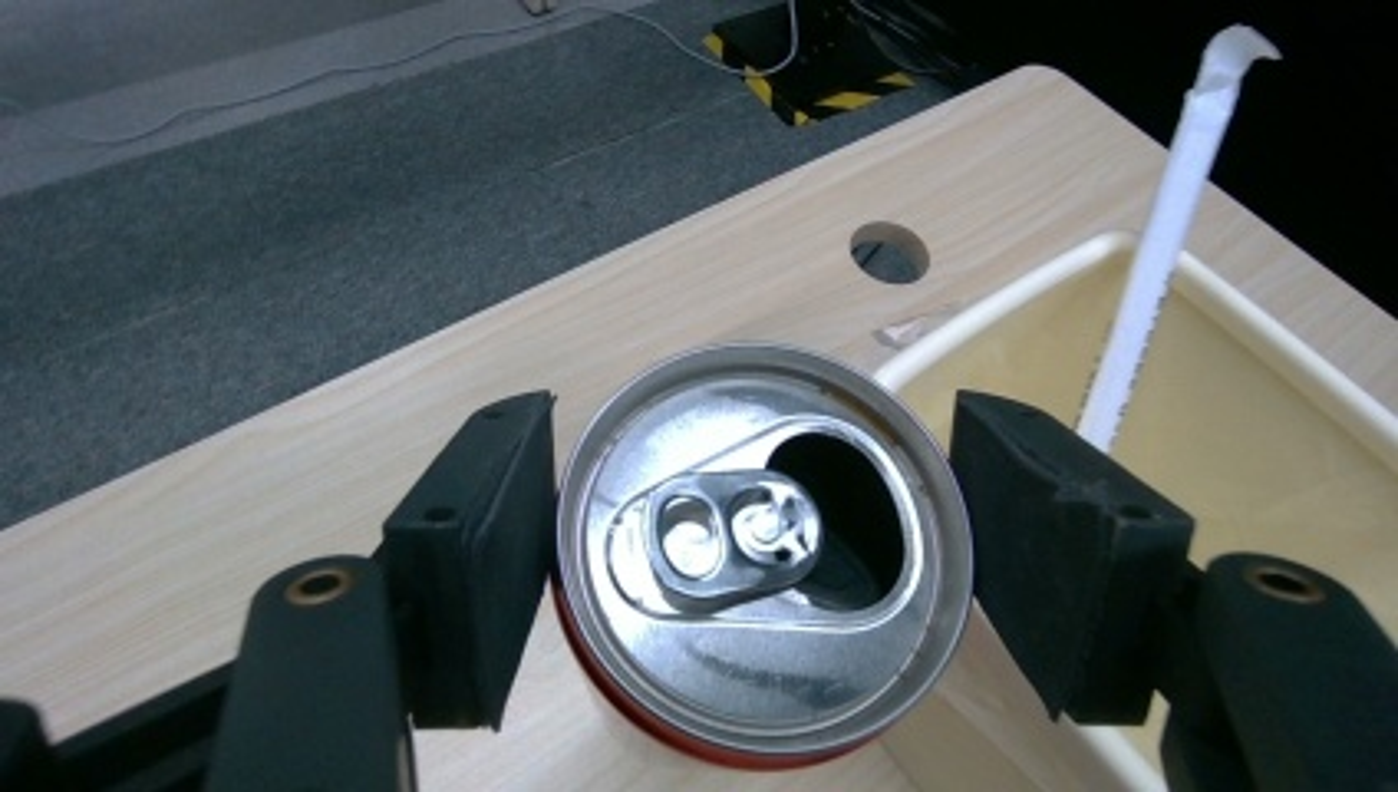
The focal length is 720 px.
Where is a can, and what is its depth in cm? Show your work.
Position in the image: (763, 585)
Endpoints: (558, 556), (971, 556)
Apparent span = 971 - 558 = 413 px
Actual span ≈ 5.2 cm
Distance from the camera = focal length × actual span / apparent span = 720 × 5.2 / 413 = 9.1 cm
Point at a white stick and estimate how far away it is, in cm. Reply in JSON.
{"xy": [1234, 47], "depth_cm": 21.8}
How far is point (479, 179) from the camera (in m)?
1.29
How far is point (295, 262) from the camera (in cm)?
115.8
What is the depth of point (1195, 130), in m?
0.22
